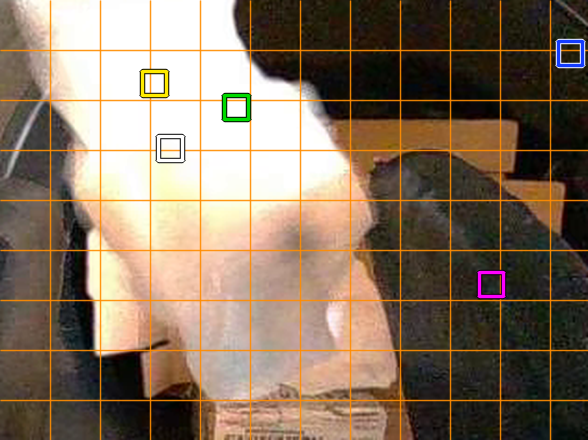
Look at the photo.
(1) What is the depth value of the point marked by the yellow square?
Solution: 11.5 centimetres
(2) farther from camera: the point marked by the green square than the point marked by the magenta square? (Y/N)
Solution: Y
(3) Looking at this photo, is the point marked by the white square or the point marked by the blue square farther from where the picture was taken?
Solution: The point marked by the blue square
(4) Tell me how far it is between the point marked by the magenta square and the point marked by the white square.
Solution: 5.8 centimetres
